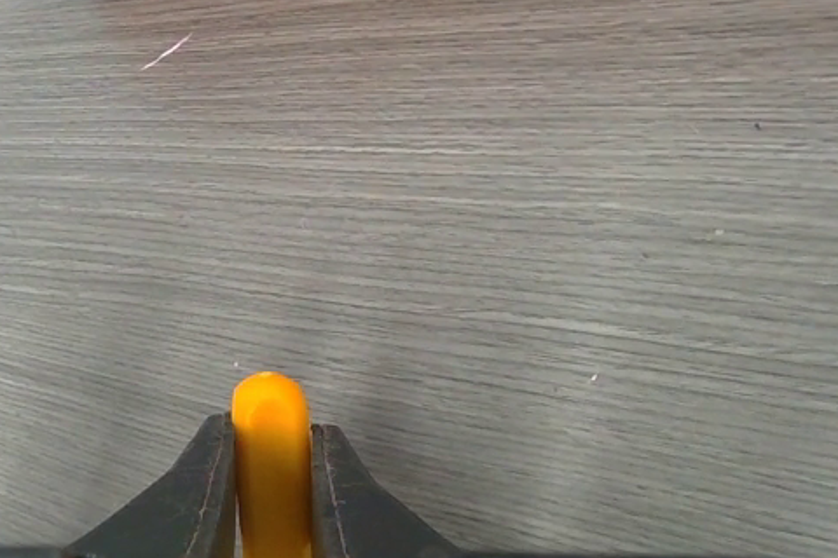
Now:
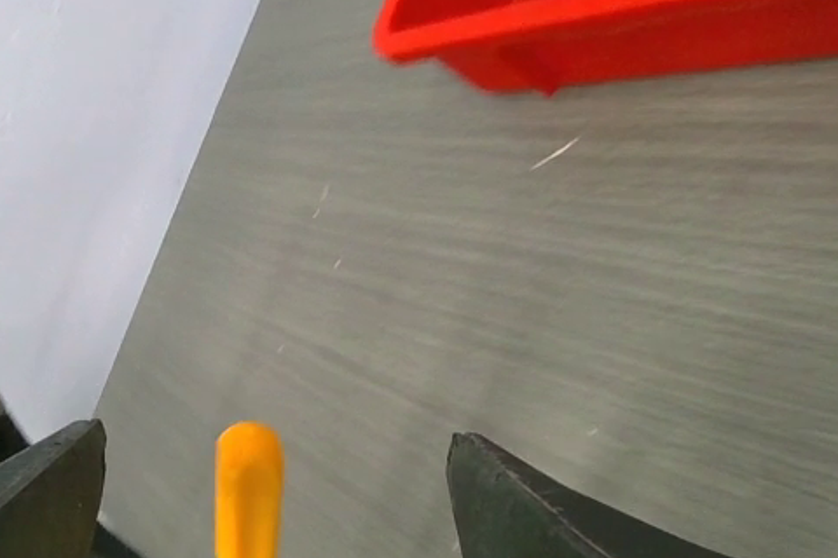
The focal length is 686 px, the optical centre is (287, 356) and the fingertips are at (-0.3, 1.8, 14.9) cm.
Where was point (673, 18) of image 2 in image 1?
out of view
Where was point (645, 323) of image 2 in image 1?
[283, 224]
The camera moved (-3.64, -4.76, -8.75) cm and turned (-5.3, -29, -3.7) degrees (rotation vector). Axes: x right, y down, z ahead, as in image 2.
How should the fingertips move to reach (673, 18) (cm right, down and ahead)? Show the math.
Match in image 1: out of view, so can't triangulate
Depth by eye: about 23.7 cm
Right of the camera: about 13.5 cm
Down from the camera: about -11.9 cm
Offset = (right, down, depth) - fingertips = (13.5, -11.9, 23.7) - (-0.3, 1.8, 14.9) = (13.8, -13.7, 8.8) cm
Between the fingers? no
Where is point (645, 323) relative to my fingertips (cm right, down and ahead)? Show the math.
Match in image 1: (283, 224)
Lens distortion: small
Corrected for the turn = (283, 224) rotated by (5.3, 29, 3.7) degrees = (680, 144)
Parallax in y = 144 - 323 = -179 px
Pixels from centre = 144 - 356 = -212 px
Depth = (focal length * move down - pixels from centre * move ahead) / parallax = (686 * (-4.76) - (-212) * (-8.75)) / (-179) = (-3265.36 - 1855) / (-179) = -5120.36 / (-179) = 28.6 cm
Right of the camera = (x - centre x) * depth / focal length = (645 - 287) * 28.6 / 686 = 14.9 cm
Down from the camera = (y - centre y) * depth / focal length = (323 - 356) * 28.6 / 686 = -1.4 cm
Offset = (right, down, depth) - fingertips = (14.9, -1.4, 28.6) - (-0.3, 1.8, 14.9) = (15.2, -3.2, 13.7) cm
Between the fingers? no
